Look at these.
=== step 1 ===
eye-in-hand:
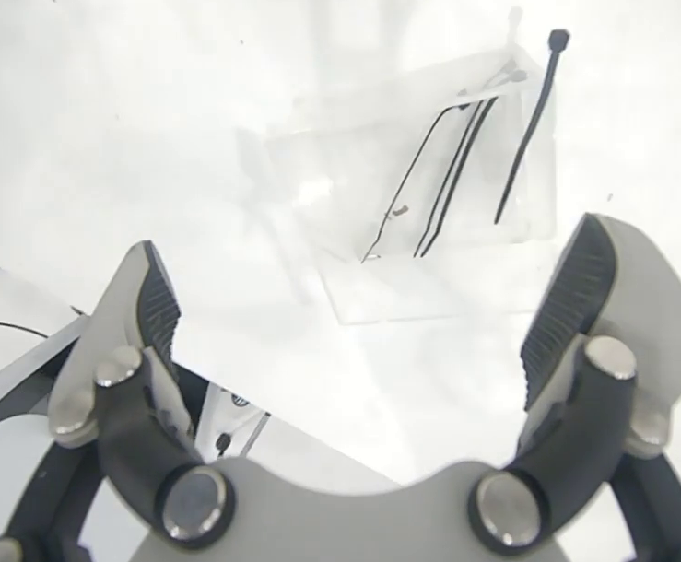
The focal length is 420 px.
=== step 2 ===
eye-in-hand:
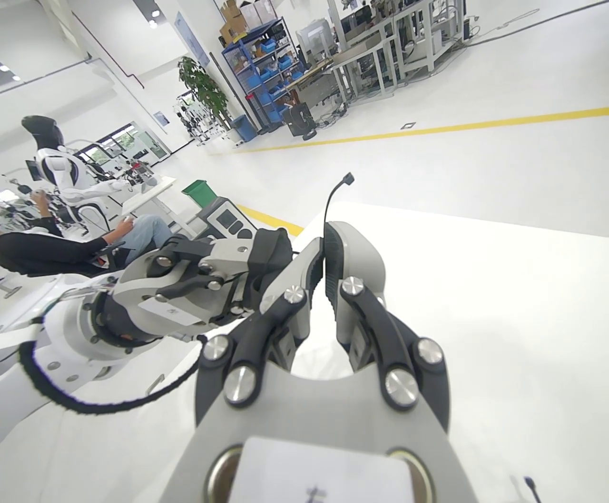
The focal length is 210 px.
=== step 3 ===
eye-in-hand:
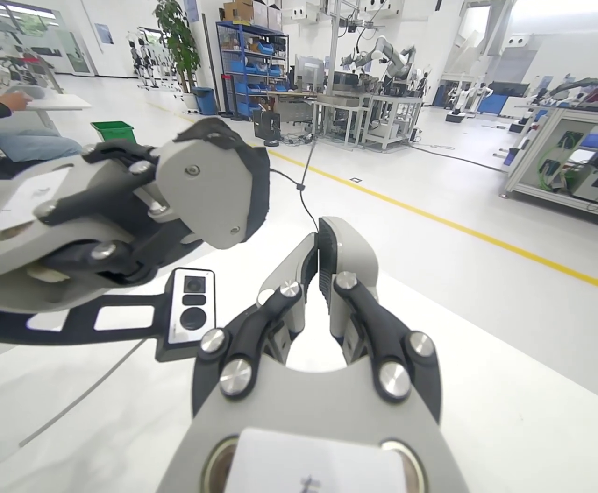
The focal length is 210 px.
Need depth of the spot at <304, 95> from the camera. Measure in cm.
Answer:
368.4 cm
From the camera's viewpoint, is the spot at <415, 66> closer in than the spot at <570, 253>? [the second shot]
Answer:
no
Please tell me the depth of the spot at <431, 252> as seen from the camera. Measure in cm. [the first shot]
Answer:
20.5 cm
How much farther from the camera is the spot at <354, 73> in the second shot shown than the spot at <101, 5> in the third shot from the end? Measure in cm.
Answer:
350.7 cm
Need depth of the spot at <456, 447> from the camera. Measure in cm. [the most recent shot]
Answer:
22.4 cm
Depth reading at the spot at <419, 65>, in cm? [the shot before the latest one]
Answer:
295.5 cm
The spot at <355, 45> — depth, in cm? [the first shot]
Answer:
14.5 cm
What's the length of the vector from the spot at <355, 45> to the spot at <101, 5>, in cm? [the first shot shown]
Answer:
10.3 cm
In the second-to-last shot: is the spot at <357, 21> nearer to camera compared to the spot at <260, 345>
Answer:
no
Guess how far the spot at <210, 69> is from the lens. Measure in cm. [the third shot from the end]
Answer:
16.1 cm
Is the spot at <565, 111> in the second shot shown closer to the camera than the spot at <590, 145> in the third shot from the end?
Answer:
no
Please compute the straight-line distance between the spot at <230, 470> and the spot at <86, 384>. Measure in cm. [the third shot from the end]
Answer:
4.1 cm
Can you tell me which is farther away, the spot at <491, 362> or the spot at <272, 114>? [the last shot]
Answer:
the spot at <272, 114>
